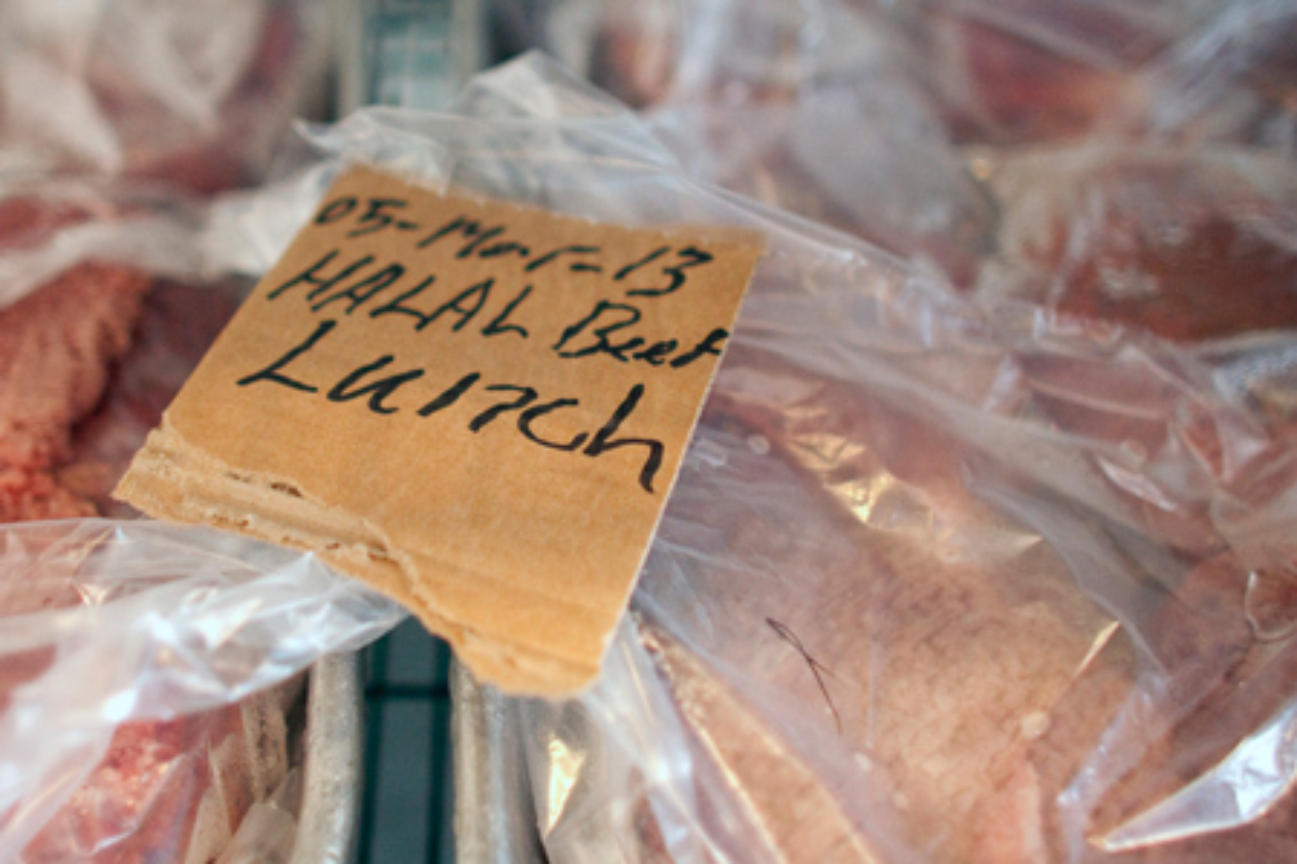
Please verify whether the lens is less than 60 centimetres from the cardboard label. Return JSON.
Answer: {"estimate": true}
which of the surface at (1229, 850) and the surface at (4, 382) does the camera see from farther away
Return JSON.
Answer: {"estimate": "surface at (4, 382)"}
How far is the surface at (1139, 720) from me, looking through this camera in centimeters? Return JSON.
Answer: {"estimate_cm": 23.5}
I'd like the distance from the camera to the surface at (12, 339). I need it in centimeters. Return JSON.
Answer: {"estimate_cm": 30.7}
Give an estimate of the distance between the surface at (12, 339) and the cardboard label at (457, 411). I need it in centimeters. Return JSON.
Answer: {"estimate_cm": 12.2}
